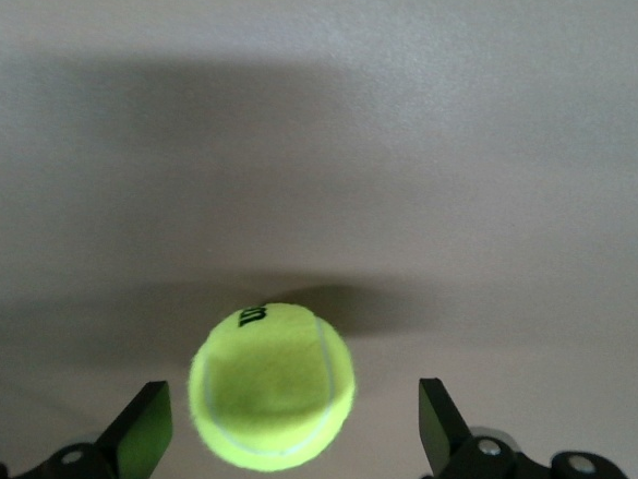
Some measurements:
**Question:** Say the depth of the yellow-green ball located at (272, 387). Round it.
**Answer:** 15cm

**Question:** From the viewpoint of this shot, is point (323, 352) under 30cm away? Write 1 for yes and 0 for no.
**Answer:** 1

**Question:** How far back from the lens is point (134, 67)? Round it.
**Answer:** 16cm

**Question:** what depth is point (387, 138) at
Round it.
**Answer:** 18cm

**Question:** which one is more distant point (555, 462) or point (1, 308)
**Answer:** point (1, 308)

**Question:** depth of point (60, 163)
Round it.
**Answer:** 17cm

**Question:** Checking: how far is point (432, 179) from my camera right now? Round it.
**Answer:** 19cm

